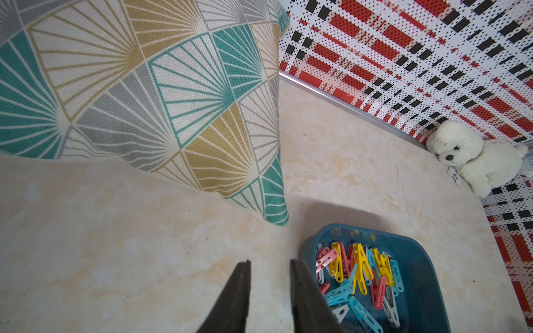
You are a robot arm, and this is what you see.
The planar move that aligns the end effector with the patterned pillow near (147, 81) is 10.4 cm left and 7.5 cm up.
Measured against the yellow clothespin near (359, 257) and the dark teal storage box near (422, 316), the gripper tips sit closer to the yellow clothespin.
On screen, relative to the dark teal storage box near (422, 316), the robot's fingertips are higher.
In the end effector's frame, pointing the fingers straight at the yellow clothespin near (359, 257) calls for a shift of 15.6 cm right and 19.1 cm down.
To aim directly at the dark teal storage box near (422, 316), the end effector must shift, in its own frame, down.
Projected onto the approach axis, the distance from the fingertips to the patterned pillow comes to 11.0 cm.
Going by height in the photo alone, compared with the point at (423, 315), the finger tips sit higher.
